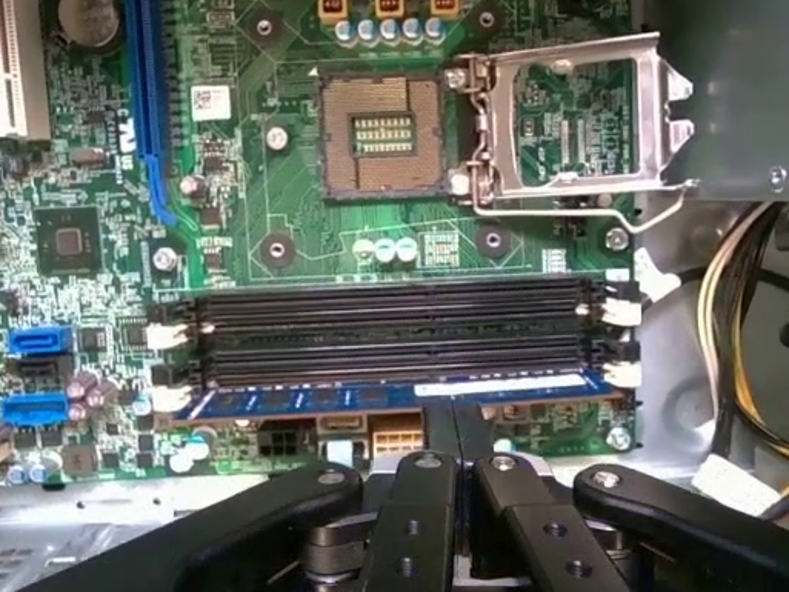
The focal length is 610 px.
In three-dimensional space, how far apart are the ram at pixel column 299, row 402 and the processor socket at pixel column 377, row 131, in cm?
9.3
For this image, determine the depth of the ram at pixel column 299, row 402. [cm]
19.4
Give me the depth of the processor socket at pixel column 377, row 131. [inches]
8.2
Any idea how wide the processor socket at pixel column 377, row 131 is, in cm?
3.9
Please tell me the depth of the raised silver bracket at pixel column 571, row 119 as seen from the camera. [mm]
209
